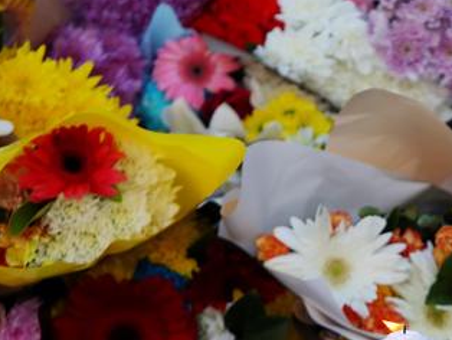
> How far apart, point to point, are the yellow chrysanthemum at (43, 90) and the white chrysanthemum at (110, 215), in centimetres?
about 14.7 centimetres
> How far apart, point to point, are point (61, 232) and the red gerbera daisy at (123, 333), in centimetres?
about 12.1 centimetres
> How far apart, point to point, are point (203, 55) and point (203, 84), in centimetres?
about 2.9 centimetres
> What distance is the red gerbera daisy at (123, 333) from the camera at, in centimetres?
about 170.5 centimetres
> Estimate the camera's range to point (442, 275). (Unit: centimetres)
about 169.5 centimetres
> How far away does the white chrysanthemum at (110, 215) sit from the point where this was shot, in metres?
about 1.639 metres
